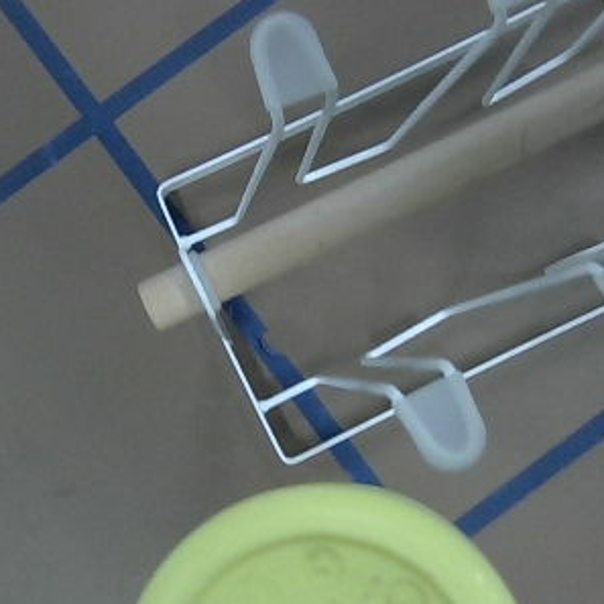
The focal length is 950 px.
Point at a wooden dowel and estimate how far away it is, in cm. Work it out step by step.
Pixel: (541, 118)
Opposite edges: (551, 86), (574, 134)
Size in pixels = √((574 − 551)² + (134 − 86)²) = 53 px
True size ≈ 1.3 cm
Distance = focal length × true size / size in pixels = 950 × 1.3 / 53 = 23.3 cm
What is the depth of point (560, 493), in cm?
40.7
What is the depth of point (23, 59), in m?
0.414
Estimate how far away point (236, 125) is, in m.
0.412
